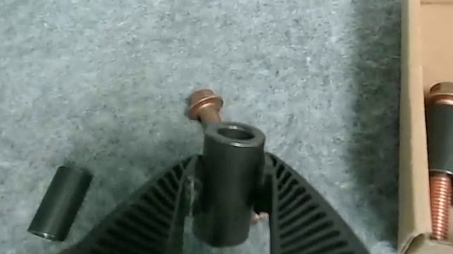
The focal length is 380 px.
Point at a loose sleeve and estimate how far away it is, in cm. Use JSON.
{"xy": [60, 202], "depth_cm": 18.7}
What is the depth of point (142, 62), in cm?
24.4
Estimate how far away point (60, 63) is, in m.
0.26
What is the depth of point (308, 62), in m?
0.22
